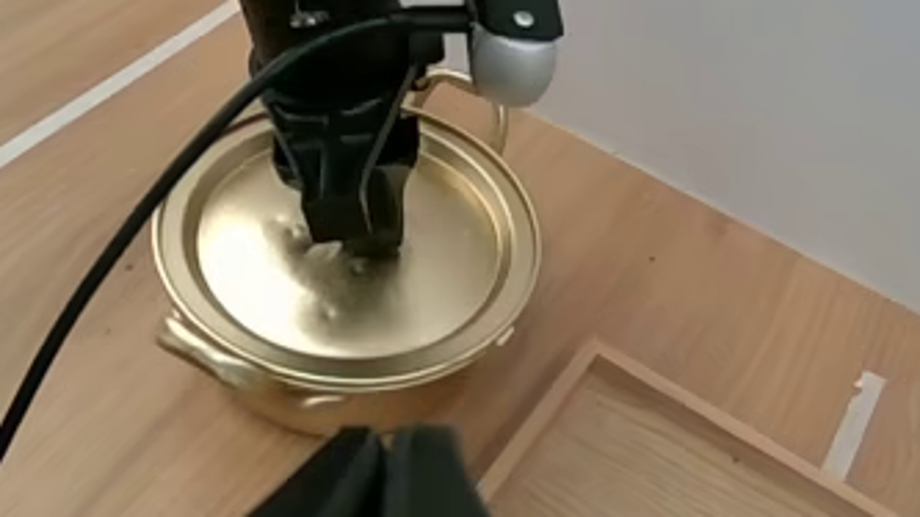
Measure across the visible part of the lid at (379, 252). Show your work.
True span ≈ 16.4 cm
Endpoints: (158, 260), (539, 247)
Span in pixels = sqrt((539 - 158)^2 + (260 - 247)^2) = 381 px
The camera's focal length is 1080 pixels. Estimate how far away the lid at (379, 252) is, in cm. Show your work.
Distance from the camera = focal length * true span / span in pixels = 1080 * 16.4 / 381 = 46.5 cm
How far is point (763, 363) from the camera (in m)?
0.550
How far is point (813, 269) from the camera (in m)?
0.603
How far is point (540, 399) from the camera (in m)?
0.513
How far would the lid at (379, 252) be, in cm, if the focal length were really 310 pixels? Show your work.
Distance from the camera = focal length * true span / span in pixels = 310 * 16.4 / 381 = 13.3 cm
